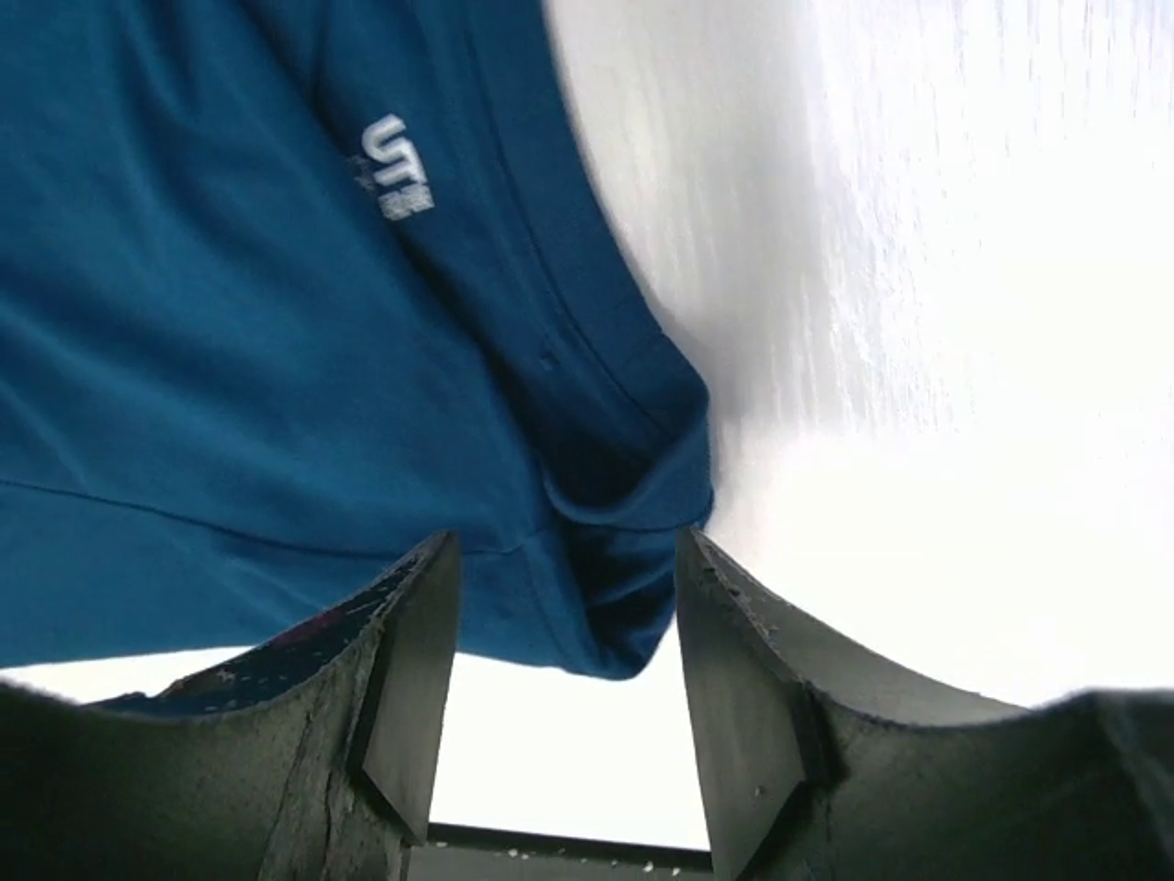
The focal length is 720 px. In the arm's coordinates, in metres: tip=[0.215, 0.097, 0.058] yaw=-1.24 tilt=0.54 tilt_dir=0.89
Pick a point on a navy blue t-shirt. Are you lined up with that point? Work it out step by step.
Navy blue t-shirt: pixel (323, 312)
Where the gripper would land: (622, 459)
Error right in the picture ~ -0.084 m
Error up in the picture ~ 0.032 m
Picture right, in the arm's axes = (cos(yaw), sin(yaw)) = (cos(-1.24), sin(-1.24)) = (0.325, -0.946)
Picture up, in the arm's axes = (-sin(yaw), cos(yaw)) = (0.946, 0.325)
Move = error right * picture right + error up * picture up = -0.084 * (0.325, -0.946) + 0.032 * (0.946, 0.325) = (0.003, 0.090) m
Goal = tip + move = (0.215, 0.097) + (0.003, 0.090) = (0.218, 0.187) m
Length of the move = sqrt(0.003**2 + 0.090**2) = 0.090 m
Lined up (within 0.02 m)? 0.090 >= 0.02, so no
